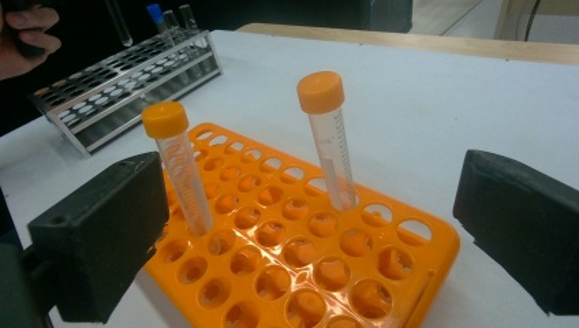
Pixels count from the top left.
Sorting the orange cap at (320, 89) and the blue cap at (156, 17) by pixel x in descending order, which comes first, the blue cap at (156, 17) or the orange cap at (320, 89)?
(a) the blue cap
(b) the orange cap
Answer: (b) the orange cap
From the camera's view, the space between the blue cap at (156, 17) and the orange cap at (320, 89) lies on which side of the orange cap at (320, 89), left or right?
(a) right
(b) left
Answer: (b) left
